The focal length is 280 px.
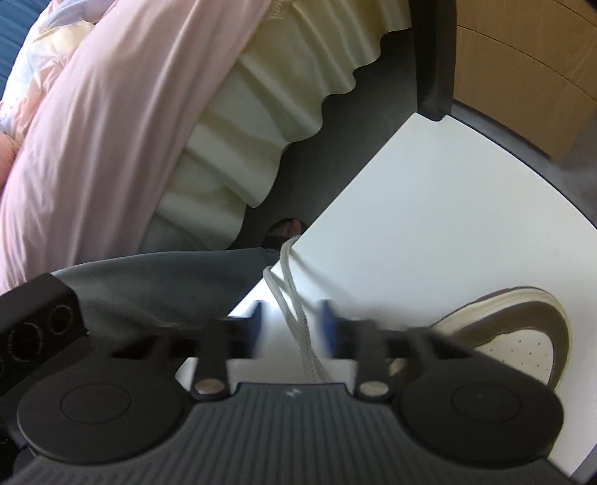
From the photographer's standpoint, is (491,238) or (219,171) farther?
(219,171)

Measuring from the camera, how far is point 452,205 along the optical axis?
18.5 cm

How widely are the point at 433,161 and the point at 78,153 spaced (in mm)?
408

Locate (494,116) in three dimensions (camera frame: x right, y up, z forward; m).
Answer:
(0.477, 0.294, 0.477)

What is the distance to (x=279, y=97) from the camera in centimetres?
44.1

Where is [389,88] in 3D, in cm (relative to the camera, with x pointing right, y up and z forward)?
(27.1, 42.2, 65.7)

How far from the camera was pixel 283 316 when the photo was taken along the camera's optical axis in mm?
209

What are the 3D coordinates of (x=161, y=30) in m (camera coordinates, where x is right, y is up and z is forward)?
(-0.168, 0.273, 0.254)

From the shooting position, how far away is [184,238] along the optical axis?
1.610ft

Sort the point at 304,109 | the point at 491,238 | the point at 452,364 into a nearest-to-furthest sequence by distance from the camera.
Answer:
1. the point at 452,364
2. the point at 491,238
3. the point at 304,109

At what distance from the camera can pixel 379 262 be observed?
0.656 ft

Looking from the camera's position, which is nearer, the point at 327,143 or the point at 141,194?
the point at 141,194

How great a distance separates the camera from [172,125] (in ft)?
1.13

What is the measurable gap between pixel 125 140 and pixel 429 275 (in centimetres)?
38.1

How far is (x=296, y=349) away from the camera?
19.7 centimetres

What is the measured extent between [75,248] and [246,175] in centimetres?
32.4

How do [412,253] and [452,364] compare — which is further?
[412,253]

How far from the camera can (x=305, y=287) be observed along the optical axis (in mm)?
217

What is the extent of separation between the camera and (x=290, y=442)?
0.129ft

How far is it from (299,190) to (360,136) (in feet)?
0.71

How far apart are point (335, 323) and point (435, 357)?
0.142 ft

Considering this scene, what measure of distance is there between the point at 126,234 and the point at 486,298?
0.47 meters

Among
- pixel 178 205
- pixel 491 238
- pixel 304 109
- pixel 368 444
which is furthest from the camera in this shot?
pixel 304 109
